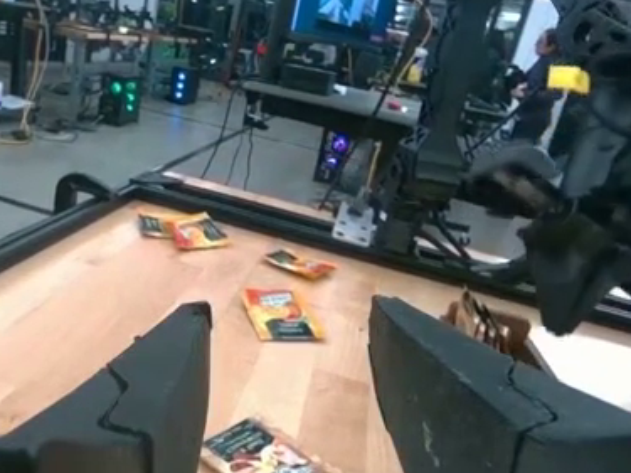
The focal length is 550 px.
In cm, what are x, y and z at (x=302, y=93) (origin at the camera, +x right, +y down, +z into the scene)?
(-3.3, -32.5, 123.5)

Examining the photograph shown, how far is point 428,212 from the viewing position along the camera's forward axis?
733 millimetres

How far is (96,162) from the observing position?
368.6 centimetres

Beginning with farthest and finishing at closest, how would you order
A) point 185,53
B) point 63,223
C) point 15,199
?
point 185,53 → point 15,199 → point 63,223

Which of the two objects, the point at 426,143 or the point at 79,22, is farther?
the point at 79,22

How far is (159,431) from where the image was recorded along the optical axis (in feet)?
0.209

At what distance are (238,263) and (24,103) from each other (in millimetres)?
4162

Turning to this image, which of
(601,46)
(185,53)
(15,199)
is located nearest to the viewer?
(601,46)

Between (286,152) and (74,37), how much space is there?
200.1cm

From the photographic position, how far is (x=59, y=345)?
39.7cm

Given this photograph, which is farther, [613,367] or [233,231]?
[233,231]

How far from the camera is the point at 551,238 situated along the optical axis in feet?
1.316

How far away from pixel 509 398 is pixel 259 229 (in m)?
0.672

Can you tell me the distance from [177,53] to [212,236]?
514.3 cm

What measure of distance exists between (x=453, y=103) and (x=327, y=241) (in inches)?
9.01

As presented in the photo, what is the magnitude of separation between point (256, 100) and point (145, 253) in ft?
2.514

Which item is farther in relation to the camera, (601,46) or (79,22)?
(79,22)

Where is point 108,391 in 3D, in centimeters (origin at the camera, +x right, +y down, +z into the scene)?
(-2.6, 1.9, 6.6)

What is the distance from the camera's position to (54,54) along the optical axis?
4.456 metres

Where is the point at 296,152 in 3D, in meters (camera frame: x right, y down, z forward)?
(-0.168, -0.713, 4.624)

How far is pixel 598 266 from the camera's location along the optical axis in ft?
1.283

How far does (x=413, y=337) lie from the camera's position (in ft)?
0.287

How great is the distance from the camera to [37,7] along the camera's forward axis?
149.98 inches
